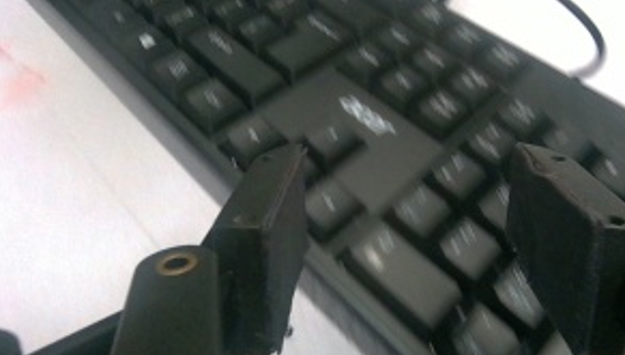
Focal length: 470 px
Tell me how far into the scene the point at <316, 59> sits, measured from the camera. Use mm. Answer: Roughly 188 millimeters from the viewpoint.
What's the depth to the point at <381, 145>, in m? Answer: It's about 0.164 meters away.
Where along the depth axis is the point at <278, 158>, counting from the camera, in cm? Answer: Looks like 9.6 centimeters.
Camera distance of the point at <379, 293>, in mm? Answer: The depth is 132 millimeters.
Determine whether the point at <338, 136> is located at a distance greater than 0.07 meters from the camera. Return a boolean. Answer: True
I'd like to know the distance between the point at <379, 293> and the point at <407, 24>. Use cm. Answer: It comes to 12.3 centimeters.
